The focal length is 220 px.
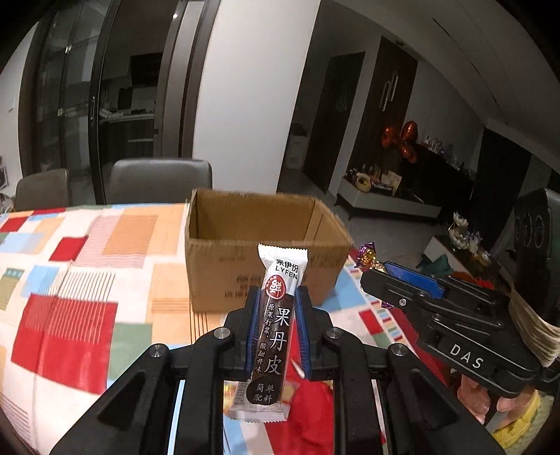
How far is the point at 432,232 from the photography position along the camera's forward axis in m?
2.779

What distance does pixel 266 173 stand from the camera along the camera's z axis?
1416mm

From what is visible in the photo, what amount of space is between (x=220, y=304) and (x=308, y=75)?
3758 millimetres

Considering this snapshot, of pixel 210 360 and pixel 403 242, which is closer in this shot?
pixel 210 360

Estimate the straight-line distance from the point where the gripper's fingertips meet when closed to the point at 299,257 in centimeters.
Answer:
2.8

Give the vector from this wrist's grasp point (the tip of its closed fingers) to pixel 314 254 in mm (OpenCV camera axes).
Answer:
(50, -12, 157)

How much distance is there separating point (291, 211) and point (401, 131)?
2751 millimetres

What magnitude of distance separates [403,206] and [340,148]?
1.142 metres

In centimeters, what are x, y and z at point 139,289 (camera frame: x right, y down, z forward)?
(-25.1, 9.3, 32.6)

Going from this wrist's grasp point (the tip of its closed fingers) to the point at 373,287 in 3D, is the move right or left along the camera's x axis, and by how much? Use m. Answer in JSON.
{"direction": "right", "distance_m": 0.070}

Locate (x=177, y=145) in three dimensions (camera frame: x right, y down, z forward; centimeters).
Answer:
(-65.0, -60.7, 120.9)

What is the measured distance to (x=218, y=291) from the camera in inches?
11.57

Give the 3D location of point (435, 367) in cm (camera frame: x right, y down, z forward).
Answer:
(31.2, 25.5, 27.9)

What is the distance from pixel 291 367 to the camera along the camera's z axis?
27.8 cm

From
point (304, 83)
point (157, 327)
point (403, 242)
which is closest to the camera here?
point (157, 327)

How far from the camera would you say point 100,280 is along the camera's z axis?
309mm

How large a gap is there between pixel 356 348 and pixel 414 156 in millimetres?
2790

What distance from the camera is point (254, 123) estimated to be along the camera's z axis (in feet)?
3.880

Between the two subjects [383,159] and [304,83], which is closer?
[383,159]

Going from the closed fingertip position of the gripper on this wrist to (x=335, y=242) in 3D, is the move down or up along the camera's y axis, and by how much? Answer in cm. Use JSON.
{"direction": "up", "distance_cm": 2.8}

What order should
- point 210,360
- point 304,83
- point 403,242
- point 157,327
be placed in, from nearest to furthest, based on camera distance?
point 210,360
point 157,327
point 403,242
point 304,83

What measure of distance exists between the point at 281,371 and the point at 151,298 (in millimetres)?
318

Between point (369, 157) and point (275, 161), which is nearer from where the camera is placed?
point (275, 161)

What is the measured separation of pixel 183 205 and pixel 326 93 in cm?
320.5

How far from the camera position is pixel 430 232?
9.062 feet

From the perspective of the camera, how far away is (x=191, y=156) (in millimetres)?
1203

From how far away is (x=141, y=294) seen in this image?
320mm
